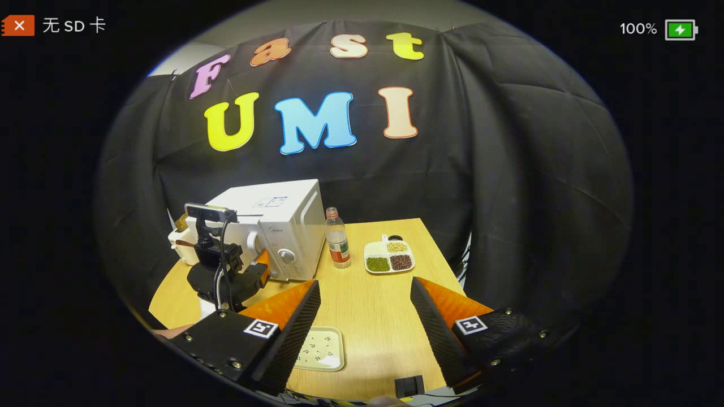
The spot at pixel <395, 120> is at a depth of 73 cm.
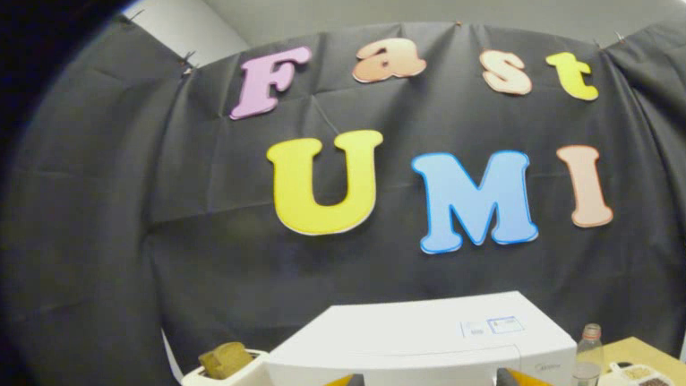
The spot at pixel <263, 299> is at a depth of 75 cm.
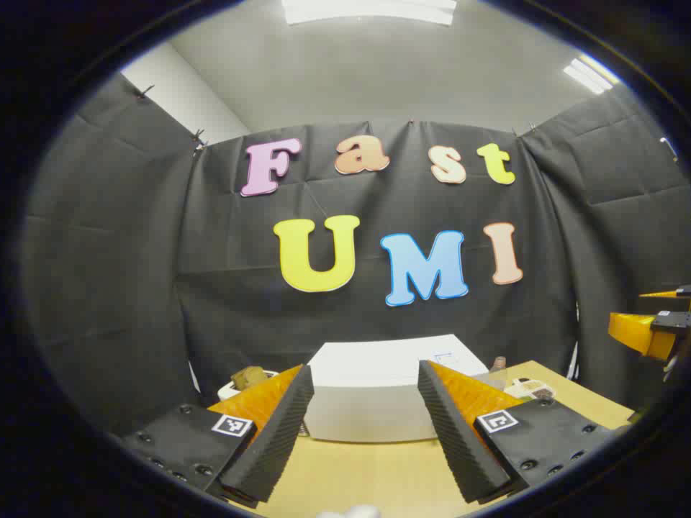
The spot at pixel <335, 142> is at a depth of 104 cm.
